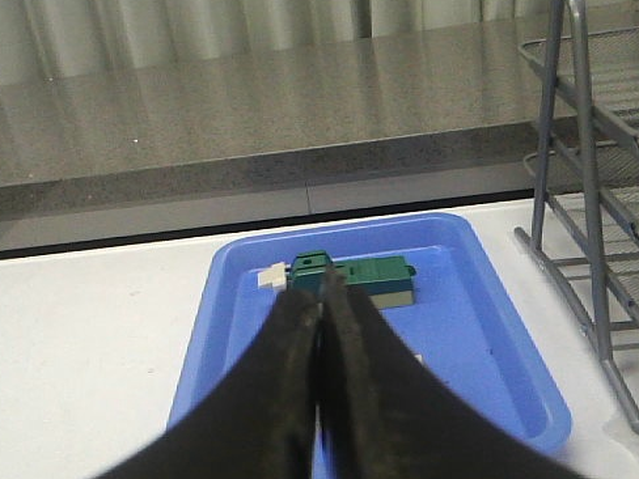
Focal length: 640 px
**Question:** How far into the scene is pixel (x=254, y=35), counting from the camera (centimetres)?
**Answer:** Around 124.2 cm.

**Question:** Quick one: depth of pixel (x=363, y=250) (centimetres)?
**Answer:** Around 67.6 cm.

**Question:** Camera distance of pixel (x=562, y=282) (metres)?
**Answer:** Around 0.554 m.

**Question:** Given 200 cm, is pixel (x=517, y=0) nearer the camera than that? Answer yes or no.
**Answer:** Yes.

